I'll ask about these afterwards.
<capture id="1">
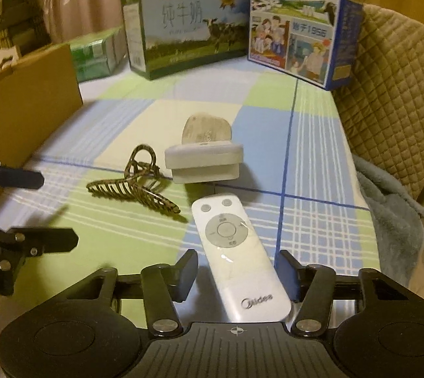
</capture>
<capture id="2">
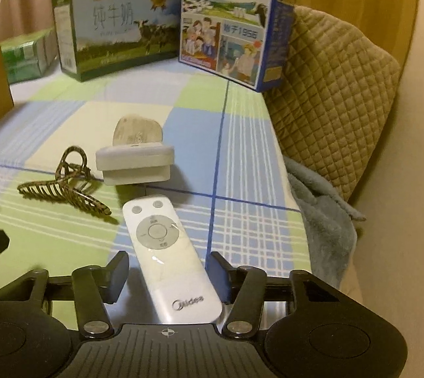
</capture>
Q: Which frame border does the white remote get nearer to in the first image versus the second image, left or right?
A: Right
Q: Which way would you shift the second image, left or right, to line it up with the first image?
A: Right
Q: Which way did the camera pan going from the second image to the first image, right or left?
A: Left
